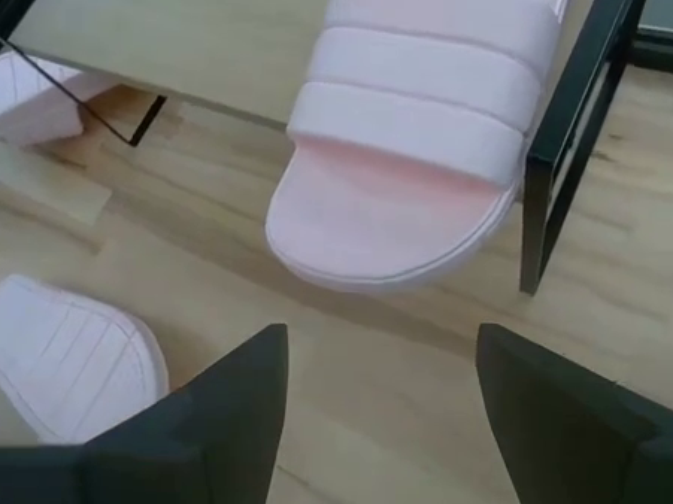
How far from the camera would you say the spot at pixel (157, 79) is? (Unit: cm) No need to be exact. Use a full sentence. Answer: The distance from the camera to the spot at pixel (157, 79) is 31 centimeters.
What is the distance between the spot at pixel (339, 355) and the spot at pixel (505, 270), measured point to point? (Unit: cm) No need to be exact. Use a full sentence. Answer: A string stretched from the spot at pixel (339, 355) to the spot at pixel (505, 270) would measure 14 centimeters.
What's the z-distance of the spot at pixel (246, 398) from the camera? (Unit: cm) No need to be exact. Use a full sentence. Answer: From the lens, the spot at pixel (246, 398) is about 7 centimeters away.
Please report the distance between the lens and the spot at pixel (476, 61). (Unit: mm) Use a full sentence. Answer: The spot at pixel (476, 61) lies at roughly 174 millimeters from the camera.
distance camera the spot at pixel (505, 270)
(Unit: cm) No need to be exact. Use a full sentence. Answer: The estimated depth of the spot at pixel (505, 270) from the camera is 35 centimeters.
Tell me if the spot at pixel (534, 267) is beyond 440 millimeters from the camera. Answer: no
